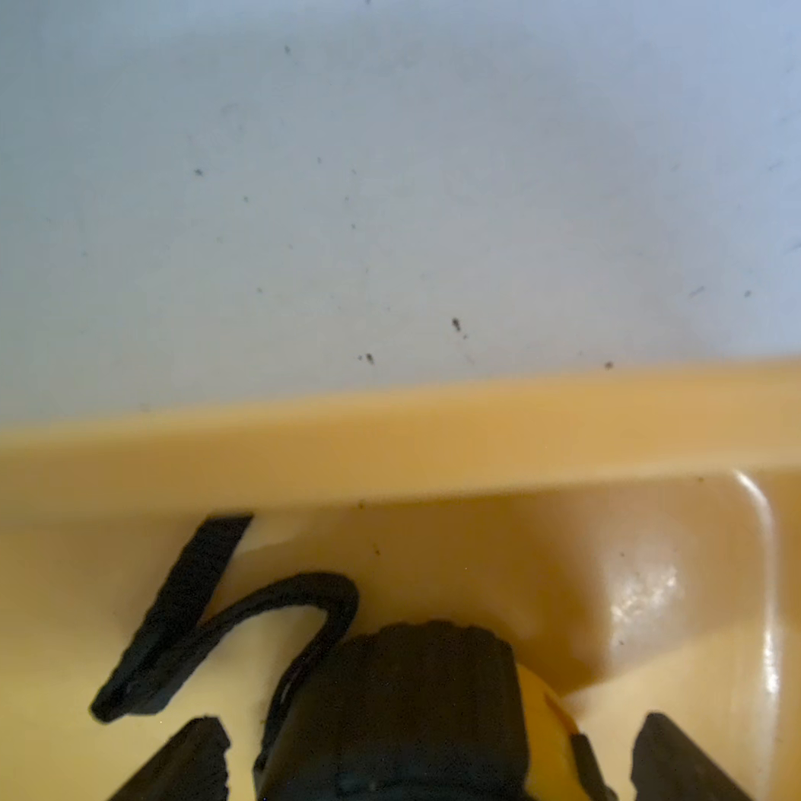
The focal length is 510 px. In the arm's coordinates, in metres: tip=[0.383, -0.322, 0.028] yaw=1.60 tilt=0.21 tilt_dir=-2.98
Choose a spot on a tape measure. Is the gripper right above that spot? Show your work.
Tape measure: pixel (420, 775)
Going straight down, the gripper lands at: (430, 740)
Offset right in the image ≈ -0.001 m
Offset up in the image ≈ 0.014 m, ignoring height (the point only appears below the landing spot because of the viewpoint)
Image right, in the arm's axes = (cos(yaw), sin(yaw)) = (cos(1.60), sin(1.60)) = (-0.029, 1.000)
Image up, in the arm's axes = (-sin(yaw), cos(yaw)) = (-1.000, -0.029)
Move = offset right × image right + offset up × image up = -0.001 × (-0.029, 1.000) + 0.014 × (-1.000, -0.029) = (-0.014, -0.001) m
New position = tip + move = (0.383, -0.322) + (-0.014, -0.001) = (0.369, -0.323) m
Distance to move = √((-0.014)² + (-0.001)²) = 0.014 m
Lined up (within 0.02 m)? 0.014 < 0.02, so yes
